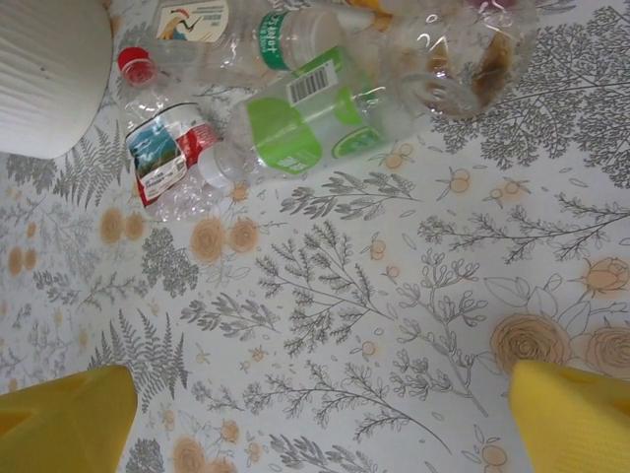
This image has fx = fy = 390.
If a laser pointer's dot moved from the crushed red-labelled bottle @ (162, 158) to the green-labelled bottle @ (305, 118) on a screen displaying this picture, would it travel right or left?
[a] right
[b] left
a
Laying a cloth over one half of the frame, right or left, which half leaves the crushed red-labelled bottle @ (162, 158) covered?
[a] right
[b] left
b
